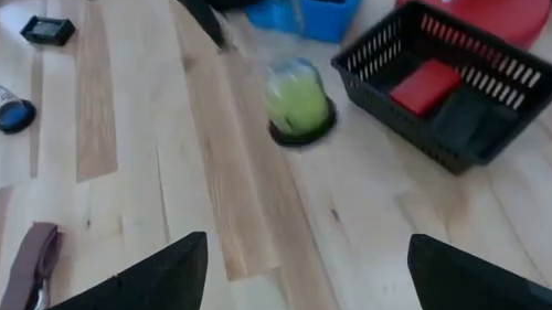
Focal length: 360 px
Someone told to hand over the right one of the red block seen at x=431, y=84 and the brown strap seen at x=40, y=246, as seen in this photo, gives the red block seen at x=431, y=84. Was that wrong?
Answer:
no
To crop the brown strap seen at x=40, y=246 out of this picture while leaving the red block seen at x=431, y=84 in, which edge, right or left, should the crop come from?
Answer:
left
